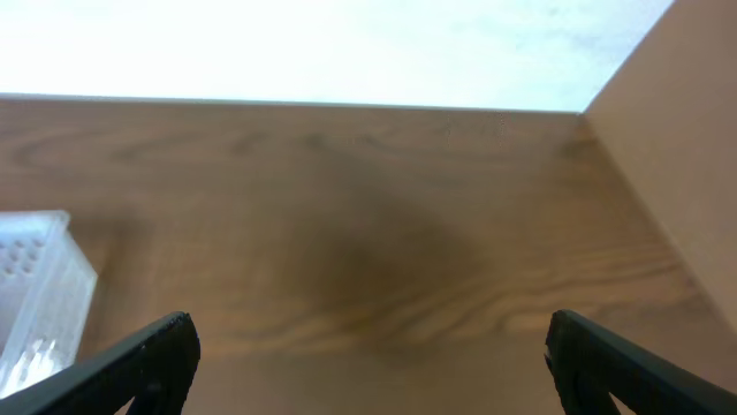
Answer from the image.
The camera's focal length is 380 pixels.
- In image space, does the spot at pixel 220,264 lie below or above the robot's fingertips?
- above
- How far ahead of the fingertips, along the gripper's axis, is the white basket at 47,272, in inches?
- approx. 6.4in
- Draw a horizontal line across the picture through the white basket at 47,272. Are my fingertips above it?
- no
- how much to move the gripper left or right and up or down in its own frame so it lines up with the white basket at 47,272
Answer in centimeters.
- 24.3cm to the left / 9.2cm down
